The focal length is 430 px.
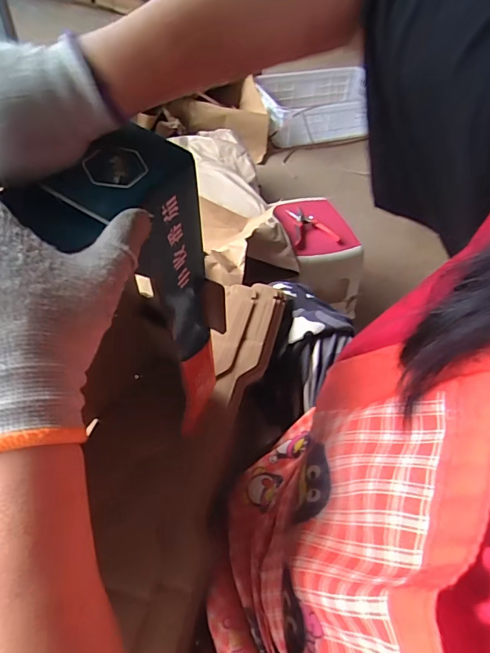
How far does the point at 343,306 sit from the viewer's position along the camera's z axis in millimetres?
1216

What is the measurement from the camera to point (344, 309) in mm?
1237

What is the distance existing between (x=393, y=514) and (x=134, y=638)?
295 millimetres

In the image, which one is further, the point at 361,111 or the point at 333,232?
the point at 361,111

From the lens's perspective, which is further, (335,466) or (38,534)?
(335,466)

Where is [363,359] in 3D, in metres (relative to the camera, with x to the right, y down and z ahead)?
(0.078, 0.021, 0.279)

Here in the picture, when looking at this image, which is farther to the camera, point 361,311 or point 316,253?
point 361,311

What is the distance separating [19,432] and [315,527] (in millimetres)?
160

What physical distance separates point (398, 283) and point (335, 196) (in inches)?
21.15

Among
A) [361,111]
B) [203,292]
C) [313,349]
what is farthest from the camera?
[361,111]

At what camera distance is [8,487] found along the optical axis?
159 mm

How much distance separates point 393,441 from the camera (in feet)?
0.714

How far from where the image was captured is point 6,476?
16.0 cm

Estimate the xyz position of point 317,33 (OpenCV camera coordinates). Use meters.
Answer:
(0.046, -0.185, 0.270)

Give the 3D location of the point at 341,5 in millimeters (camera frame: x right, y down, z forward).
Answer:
(59, -196, 261)

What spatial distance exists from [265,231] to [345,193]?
0.804 metres

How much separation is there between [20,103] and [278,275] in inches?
32.32

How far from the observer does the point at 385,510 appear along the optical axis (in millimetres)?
191

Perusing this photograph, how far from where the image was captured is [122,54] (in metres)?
0.231

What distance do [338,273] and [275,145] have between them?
103.2 cm

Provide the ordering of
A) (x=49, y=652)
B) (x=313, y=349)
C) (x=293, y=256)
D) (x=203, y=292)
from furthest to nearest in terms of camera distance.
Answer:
(x=293, y=256) → (x=313, y=349) → (x=203, y=292) → (x=49, y=652)

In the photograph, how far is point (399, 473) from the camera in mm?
200

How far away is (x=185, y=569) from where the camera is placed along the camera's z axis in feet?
1.334
